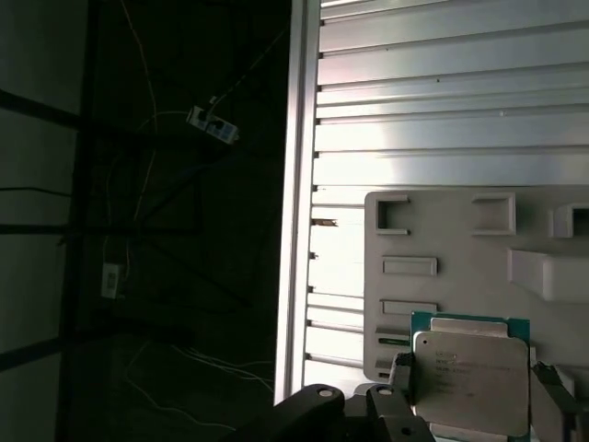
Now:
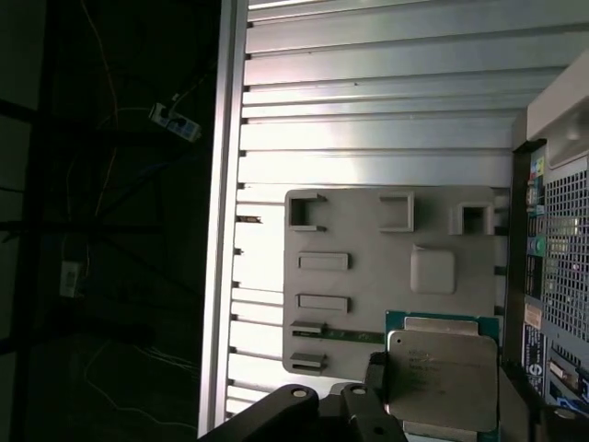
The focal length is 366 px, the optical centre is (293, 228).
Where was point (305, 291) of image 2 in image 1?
[388, 296]
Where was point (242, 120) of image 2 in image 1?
[316, 120]
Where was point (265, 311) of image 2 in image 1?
[342, 317]
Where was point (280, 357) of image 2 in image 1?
[360, 365]
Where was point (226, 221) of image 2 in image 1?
[300, 224]
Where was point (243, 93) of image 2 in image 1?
[317, 93]
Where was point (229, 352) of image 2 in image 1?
[304, 358]
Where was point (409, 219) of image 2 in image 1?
[511, 222]
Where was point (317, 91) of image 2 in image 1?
[396, 89]
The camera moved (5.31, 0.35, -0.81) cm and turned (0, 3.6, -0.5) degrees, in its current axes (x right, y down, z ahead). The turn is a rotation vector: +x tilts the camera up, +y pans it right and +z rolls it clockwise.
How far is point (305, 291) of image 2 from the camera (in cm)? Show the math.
Match in image 1: (388, 296)
Lens distortion: small
With the camera's turn undone = (388, 296) rotated by (0, -3.6, 0.5) degrees = (363, 296)
Disparity in x = 363 - 305 = 58 px
Pixels from centre = 363 - 293 = 70 px
Depth = (focal length · move right - pixels from centre · move ahead) / disparity = (366 · 5.31 - 70 · (-0.81)) / 58 = (1943.46 - (-56.7)) / 58 = 2000.16 / 58 = 34.5 cm
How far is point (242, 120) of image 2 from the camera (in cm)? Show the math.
Match in image 1: (316, 120)
Lens distortion: small
With the camera's turn undone = (316, 120) rotated by (0, -3.6, 0.5) degrees = (294, 120)
Disparity in x = 294 - 242 = 52 px
Pixels from centre = 294 - 293 = 1 px
Depth = (focal length · move right - pixels from centre · move ahead) / disparity = (366 · 5.31 - 1 · (-0.81)) / 52 = (1943.46 - (-0.81)) / 52 = 1944.27 / 52 = 37.4 cm
